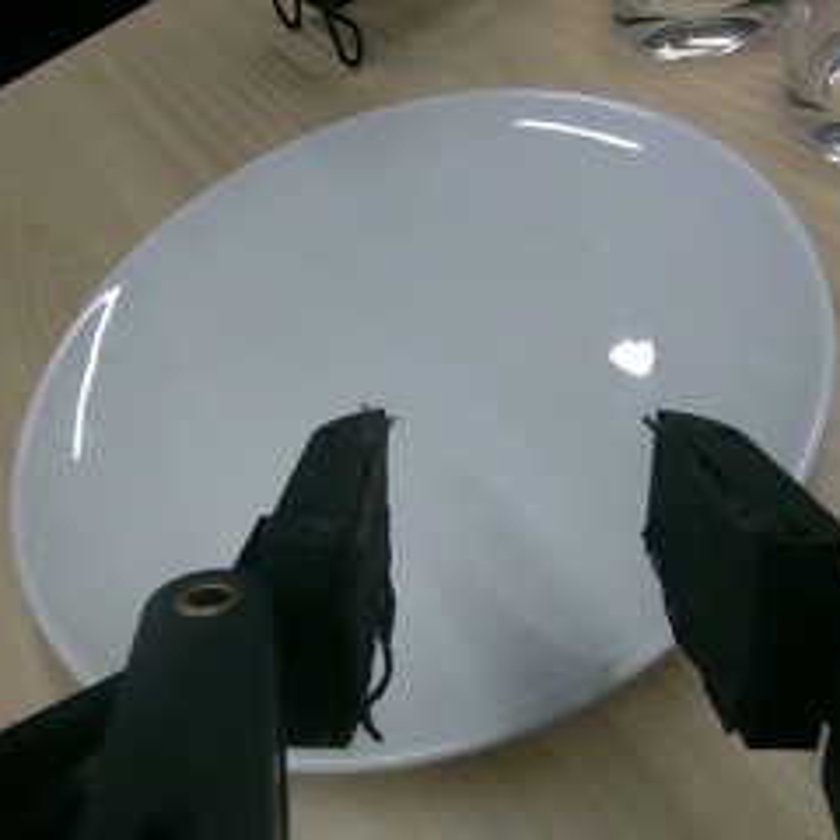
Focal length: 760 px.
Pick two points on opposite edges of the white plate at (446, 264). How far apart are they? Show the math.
Physical size: about 19.0 cm
Edge pixels: (39, 623), (806, 239)
Apparent size = sqrt((806 - 39)^2 + (623 - 239)^2) = 858 px
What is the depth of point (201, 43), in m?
0.37
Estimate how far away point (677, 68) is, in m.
0.26
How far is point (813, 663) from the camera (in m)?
0.07
